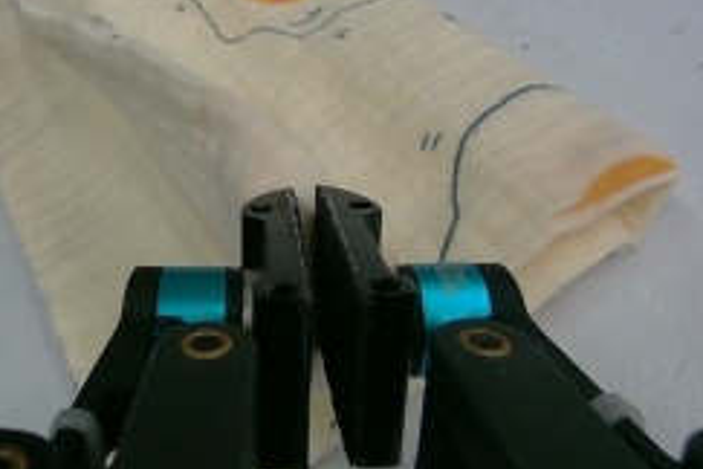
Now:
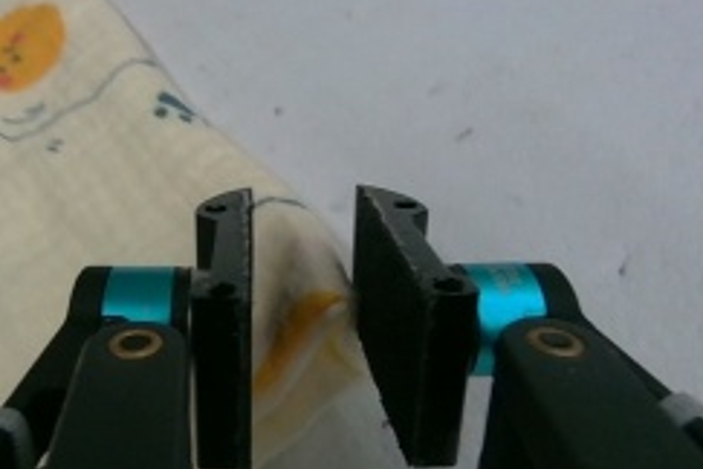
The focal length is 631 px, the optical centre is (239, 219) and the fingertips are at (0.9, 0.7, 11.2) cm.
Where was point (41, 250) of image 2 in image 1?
[339, 114]
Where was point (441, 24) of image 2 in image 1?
out of view
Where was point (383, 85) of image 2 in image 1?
[624, 26]
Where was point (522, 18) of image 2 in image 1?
out of view
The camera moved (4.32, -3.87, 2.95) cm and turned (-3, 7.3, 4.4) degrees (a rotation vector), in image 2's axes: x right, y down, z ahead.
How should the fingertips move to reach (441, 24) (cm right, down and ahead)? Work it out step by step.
In image 1: out of view, so can't triangulate
Depth ≈ 15.9 cm
Right of the camera = (x − centre x) × depth / focal length = (441 − 239) × 15.9 / 631 = 5.1 cm
Down from the camera = (y − centre y) × depth / focal length = (24 − 219) × 15.9 / 631 = -4.9 cm
From the fingertips = (right, down, depth) − fingertips = (5.1, -4.9, 15.9) − (0.9, 0.7, 11.2) = (4.2, -5.6, 4.7) cm
Between the fingers? no
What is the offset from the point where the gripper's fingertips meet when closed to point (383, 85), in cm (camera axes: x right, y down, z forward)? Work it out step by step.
In image 1: (624, 26)
Lens distortion: small
Without the rotation = (624, 26) rotated by (3, -7.3, -4.4) degrees = (511, -22)
Shift in x = 511 − 383 = 128 px
Pixels from centre = 511 − 239 = 272 px
Depth = (focal length × move right − pixels from centre × move ahead) / shift = (631 × 4.32 − 272 × 2.95) / 128 = (2725.92 − 802.4) / 128 = 1923.52 / 128 = 15.0 cm
Right of the camera = (x − centre x) × depth / focal length = (383 − 239) × 15.0 / 631 = 3.4 cm
Down from the camera = (y − centre y) × depth / focal length = (85 − 219) × 15.0 / 631 = -3.2 cm
From the fingertips = (right, down, depth) − fingertips = (3.4, -3.2, 15.0) − (0.9, 0.7, 11.2) = (2.5, -3.9, 3.8) cm
Between the fingers? no
